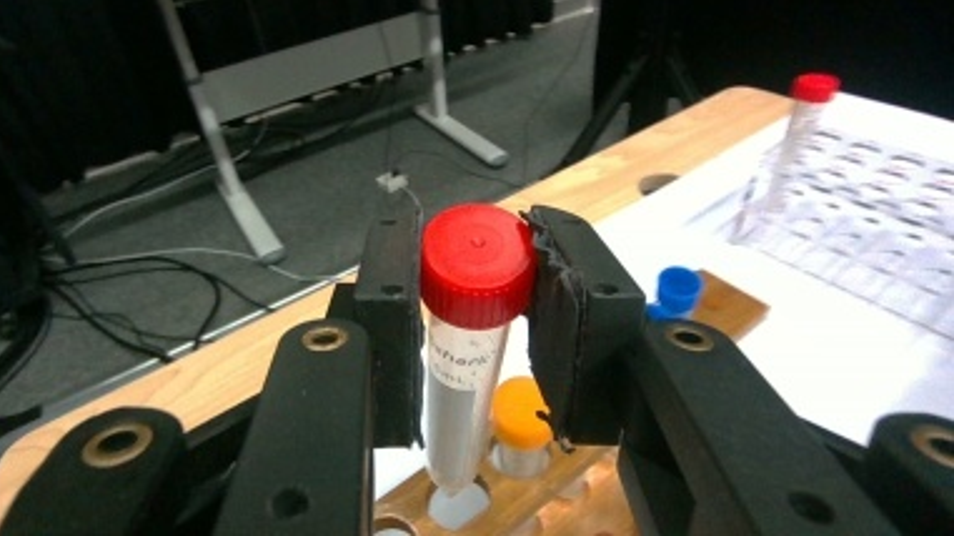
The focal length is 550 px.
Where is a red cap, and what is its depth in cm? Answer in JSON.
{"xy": [477, 266], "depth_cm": 8.1}
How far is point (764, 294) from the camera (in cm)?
36.3
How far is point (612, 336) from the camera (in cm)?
7.2
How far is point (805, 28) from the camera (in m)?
1.119
